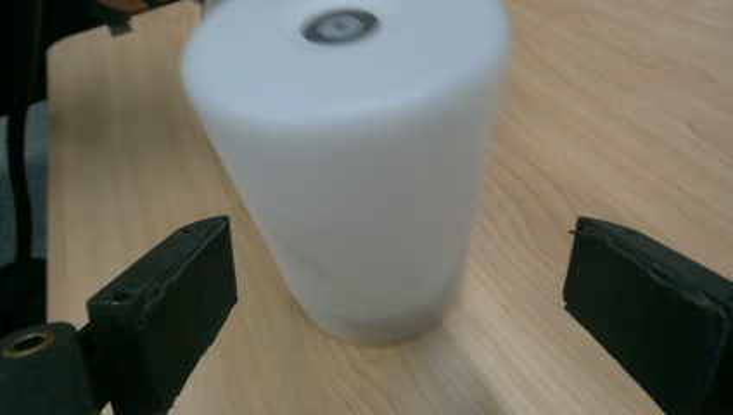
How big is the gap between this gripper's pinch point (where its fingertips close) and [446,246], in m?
0.023

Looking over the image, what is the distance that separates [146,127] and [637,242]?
0.309 metres

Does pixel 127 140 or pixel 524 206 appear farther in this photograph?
pixel 127 140

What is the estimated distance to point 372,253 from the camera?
11.2 centimetres

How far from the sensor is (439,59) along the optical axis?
83 millimetres

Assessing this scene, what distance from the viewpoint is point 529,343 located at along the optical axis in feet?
0.511

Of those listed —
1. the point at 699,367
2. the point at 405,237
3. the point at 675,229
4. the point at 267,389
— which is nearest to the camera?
the point at 699,367

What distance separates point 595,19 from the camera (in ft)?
0.993

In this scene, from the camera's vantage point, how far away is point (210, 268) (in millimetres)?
80

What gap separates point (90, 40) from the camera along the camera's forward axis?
38.5cm

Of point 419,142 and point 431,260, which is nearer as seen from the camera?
point 419,142

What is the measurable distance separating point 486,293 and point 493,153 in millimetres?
92

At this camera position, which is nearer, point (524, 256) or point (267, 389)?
point (267, 389)

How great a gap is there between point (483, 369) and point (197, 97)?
14.1cm

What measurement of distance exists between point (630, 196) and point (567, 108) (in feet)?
0.247

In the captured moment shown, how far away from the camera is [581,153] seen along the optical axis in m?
0.217

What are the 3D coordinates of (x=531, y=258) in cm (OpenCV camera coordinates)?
(8.0, 2.4, 17.9)

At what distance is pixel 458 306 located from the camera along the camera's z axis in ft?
0.553

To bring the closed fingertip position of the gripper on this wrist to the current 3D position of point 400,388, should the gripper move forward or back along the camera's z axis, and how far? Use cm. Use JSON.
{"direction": "forward", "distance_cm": 3.8}

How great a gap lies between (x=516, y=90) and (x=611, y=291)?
21.2 cm

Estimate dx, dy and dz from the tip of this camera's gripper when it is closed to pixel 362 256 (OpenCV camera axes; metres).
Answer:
(-0.010, 0.006, 0.001)

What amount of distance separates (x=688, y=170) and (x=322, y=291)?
0.207 m

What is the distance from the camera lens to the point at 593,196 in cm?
19.7

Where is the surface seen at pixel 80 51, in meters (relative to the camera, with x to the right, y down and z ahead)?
(-0.285, -0.158, 0.372)

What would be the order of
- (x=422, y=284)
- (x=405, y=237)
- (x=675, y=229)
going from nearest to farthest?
(x=405, y=237), (x=422, y=284), (x=675, y=229)

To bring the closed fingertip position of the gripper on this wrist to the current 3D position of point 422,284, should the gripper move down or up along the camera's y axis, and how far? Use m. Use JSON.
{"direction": "down", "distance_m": 0.019}

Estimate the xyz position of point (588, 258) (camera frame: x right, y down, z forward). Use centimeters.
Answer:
(5.0, 1.1, 8.4)
